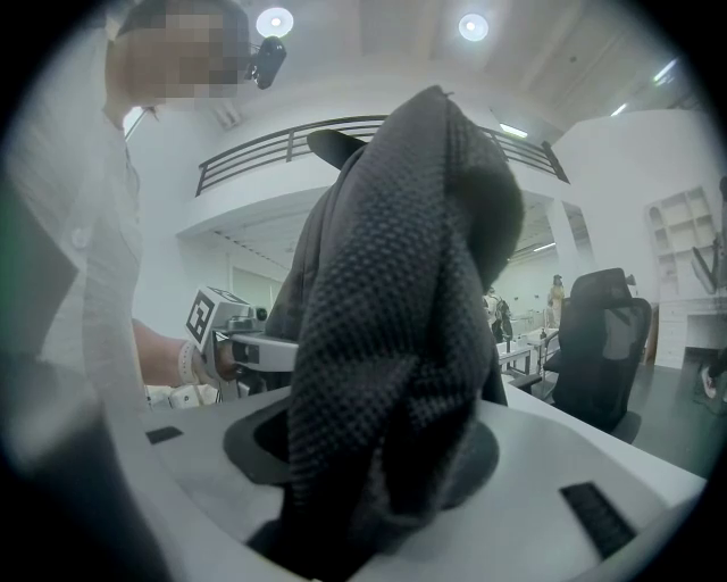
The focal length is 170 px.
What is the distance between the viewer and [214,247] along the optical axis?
225.5 cm

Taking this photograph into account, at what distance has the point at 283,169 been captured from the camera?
1.52m

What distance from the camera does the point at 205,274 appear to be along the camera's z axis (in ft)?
6.97

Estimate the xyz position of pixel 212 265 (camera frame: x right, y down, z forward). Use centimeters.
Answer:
(-250.6, -46.6, 227.4)

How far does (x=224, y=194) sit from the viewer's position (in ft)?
5.03

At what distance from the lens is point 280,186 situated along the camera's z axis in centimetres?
152.4

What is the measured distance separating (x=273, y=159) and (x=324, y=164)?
0.92 metres

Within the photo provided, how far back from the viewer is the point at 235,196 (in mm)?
1531

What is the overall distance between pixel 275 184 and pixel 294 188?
24.5 centimetres

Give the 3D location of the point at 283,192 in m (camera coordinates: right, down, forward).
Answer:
(-0.835, -1.044, 1.525)

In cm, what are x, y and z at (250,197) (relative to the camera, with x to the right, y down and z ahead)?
(-124.7, -105.7, 152.8)

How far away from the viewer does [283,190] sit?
152.4 cm

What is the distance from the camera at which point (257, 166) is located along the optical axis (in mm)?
1759

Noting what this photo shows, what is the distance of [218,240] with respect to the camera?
7.617 ft
